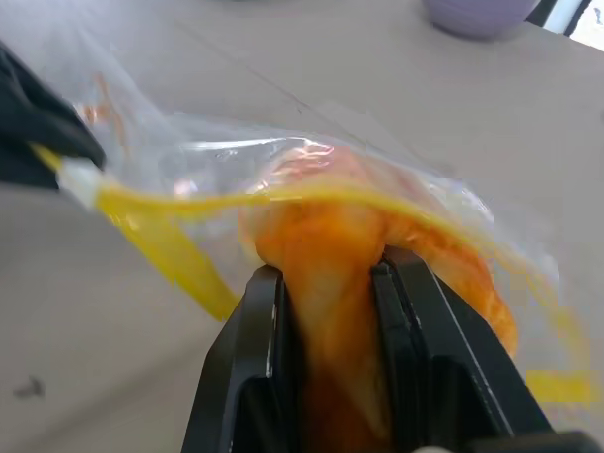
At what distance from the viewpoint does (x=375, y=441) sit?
64mm

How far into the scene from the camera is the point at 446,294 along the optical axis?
2.68 inches

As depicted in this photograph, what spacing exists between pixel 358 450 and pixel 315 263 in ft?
0.10

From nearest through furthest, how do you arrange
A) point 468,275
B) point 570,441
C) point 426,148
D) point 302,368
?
1. point 570,441
2. point 302,368
3. point 468,275
4. point 426,148

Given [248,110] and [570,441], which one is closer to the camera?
[570,441]

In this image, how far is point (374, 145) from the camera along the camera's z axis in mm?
242

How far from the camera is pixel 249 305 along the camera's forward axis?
70 millimetres

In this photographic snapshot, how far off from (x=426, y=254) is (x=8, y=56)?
0.11 m

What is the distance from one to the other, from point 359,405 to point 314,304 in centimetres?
1.9

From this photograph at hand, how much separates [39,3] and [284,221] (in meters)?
0.37

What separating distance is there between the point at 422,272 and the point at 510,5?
0.41 meters

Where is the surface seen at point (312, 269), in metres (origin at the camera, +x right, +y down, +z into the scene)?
(0.002, 0.008, 0.074)

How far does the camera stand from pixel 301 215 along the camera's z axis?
81 millimetres

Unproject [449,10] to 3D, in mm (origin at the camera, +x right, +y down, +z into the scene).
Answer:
(150, -219, 398)

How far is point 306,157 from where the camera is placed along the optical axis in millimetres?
108

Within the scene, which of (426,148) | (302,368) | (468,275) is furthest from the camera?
(426,148)

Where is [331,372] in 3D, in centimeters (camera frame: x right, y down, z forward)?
(0.5, 2.5, 6.8)

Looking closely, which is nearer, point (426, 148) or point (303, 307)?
point (303, 307)

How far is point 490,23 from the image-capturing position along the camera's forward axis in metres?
0.39

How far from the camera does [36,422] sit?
0.12m

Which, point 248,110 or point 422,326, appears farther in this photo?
point 248,110

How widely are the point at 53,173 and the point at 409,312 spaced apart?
84 mm

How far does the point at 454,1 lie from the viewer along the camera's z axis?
1.276 ft
